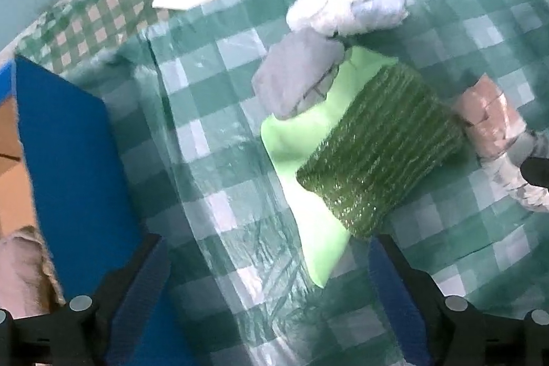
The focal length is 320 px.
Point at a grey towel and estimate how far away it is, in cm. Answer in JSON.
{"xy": [294, 78], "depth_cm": 20.6}
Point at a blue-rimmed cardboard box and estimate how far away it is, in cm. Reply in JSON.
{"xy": [28, 152], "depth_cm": 14.1}
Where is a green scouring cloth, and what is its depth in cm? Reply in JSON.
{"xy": [396, 131], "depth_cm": 19.6}
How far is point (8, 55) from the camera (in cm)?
69.8
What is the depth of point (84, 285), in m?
0.143
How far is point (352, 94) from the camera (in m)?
0.232
